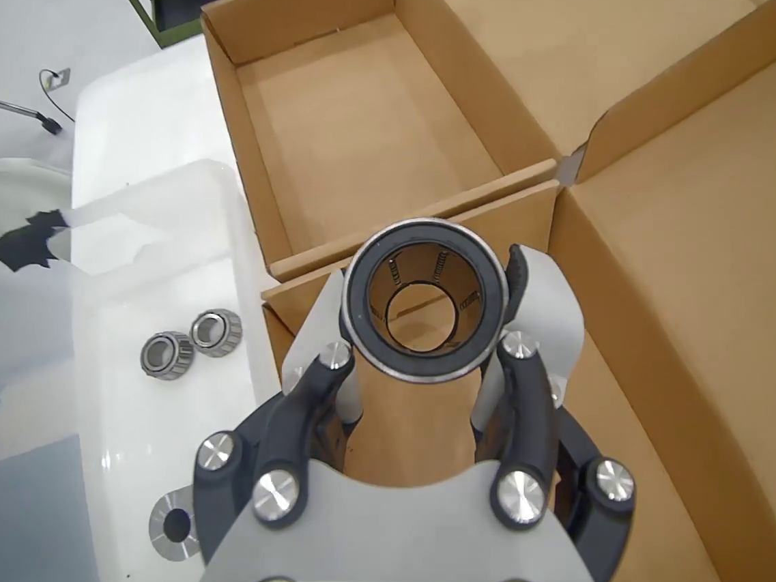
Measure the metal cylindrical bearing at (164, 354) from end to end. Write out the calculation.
True span ≈ 3.9 cm
Opposite edges: (141, 350), (191, 360)
Span in pixels = √((191 − 141)² + (360 − 350)²) = 51 px
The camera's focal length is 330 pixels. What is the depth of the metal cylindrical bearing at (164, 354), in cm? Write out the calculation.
Distance = focal length × true span / span in pixels = 330 × 3.9 / 51 = 25.2 cm
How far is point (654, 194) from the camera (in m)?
0.18
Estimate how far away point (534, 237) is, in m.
0.24
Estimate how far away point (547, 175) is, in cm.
22.2
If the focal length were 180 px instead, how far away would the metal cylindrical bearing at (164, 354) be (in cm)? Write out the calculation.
Distance = focal length × true span / span in pixels = 180 × 3.9 / 51 = 13.8 cm
